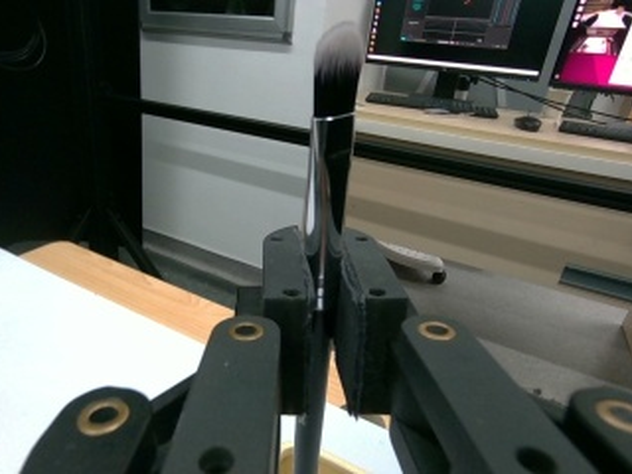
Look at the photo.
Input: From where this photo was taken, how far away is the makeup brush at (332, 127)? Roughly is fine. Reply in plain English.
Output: Around 3 inches.
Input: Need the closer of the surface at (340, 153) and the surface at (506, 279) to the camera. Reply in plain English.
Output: That's the surface at (340, 153).
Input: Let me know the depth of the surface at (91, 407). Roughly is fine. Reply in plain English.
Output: Around 2 inches.
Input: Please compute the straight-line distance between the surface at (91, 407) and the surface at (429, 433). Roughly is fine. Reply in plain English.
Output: approx 2 inches
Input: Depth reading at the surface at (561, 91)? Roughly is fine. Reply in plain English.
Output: That's 60 inches.
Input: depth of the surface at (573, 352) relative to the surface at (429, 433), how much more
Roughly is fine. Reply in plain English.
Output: My estimate is 60 inches.
